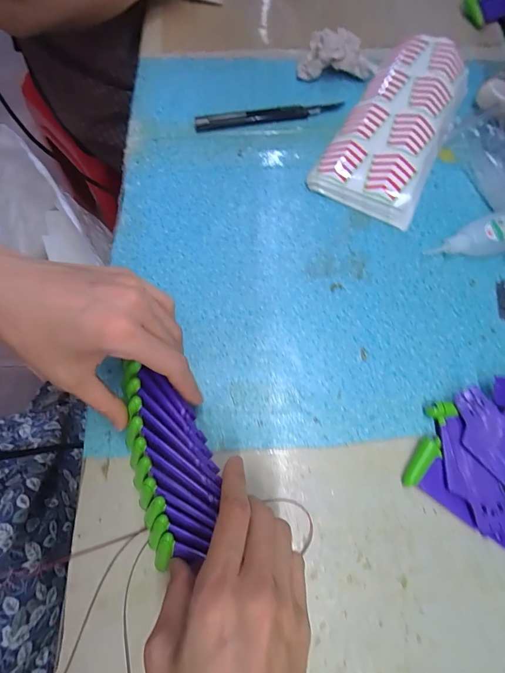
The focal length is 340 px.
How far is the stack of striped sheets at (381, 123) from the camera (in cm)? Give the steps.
Opposite edges: (431, 35), (354, 209)
Physical size across the line of sight ≈ 20.0 cm
Size in pixels = √((431 − 354)² + (209 − 35)²) = 190 px
Depth = focal length × physical size ÷ size in pixels = 340 × 20.0 ÷ 190 = 35.8 cm
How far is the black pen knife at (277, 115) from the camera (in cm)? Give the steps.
Opposite edges: (193, 125), (341, 106)
Physical size across the line of sight ≈ 16.5 cm
Size in pixels = √((341 − 193)² + (125 − 106)²) = 149 px
Depth = focal length × physical size ÷ size in pixels = 340 × 16.5 ÷ 149 = 37.7 cm
